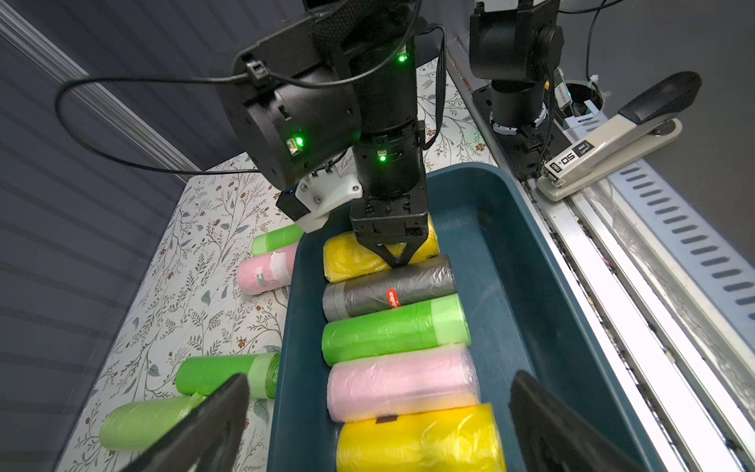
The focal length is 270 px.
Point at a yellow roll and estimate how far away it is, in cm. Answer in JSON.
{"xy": [446, 439], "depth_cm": 19.1}
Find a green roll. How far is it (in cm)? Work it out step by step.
Location: (423, 325)
Edge pixels: (322, 352), (465, 318)
Apparent size = √((465 - 322)² + (352 - 318)²) = 147 px
Actual size ≈ 14.4 cm
Distance from the camera = focal length × actual size / apparent size = 270 × 14.4 / 147 = 26.4 cm
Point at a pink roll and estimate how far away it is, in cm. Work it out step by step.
Location: (418, 380)
Edge pixels: (327, 393), (476, 373)
Apparent size = √((476 - 327)² + (393 - 373)²) = 150 px
Actual size ≈ 13.0 cm
Distance from the camera = focal length × actual size / apparent size = 270 × 13.0 / 150 = 23.4 cm
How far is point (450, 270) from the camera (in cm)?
26.3
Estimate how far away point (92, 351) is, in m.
0.475
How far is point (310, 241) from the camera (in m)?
0.327
